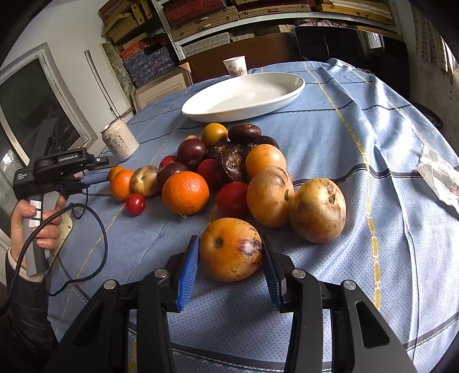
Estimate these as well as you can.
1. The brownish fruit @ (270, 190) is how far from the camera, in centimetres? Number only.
11.7
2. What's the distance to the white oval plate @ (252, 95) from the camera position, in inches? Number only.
13.5
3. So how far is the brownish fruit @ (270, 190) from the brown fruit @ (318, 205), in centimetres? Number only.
3.4
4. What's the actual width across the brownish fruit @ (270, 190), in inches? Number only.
1.2
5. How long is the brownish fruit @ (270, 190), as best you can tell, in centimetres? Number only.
4.3
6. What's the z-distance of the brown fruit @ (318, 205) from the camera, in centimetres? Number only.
9.9
